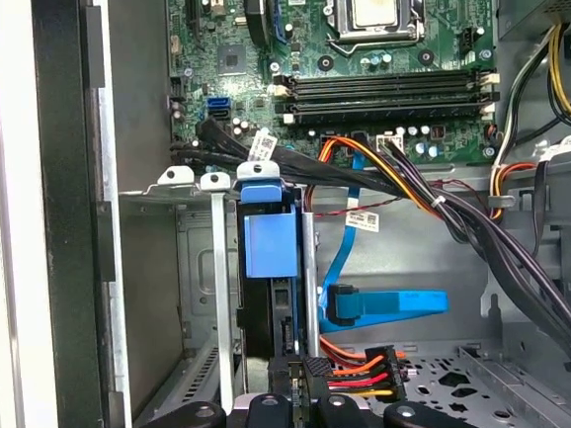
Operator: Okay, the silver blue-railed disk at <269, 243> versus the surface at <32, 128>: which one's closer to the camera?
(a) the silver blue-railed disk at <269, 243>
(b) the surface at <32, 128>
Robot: a
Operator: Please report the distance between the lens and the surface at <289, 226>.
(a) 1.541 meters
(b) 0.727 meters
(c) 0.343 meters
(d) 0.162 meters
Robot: d
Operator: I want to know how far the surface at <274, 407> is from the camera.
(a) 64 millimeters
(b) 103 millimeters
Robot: b
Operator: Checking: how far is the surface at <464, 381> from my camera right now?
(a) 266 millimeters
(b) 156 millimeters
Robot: a
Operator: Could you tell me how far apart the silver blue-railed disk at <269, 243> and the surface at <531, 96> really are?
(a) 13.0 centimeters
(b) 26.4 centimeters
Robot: b
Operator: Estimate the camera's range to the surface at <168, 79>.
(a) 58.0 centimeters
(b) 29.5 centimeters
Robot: b
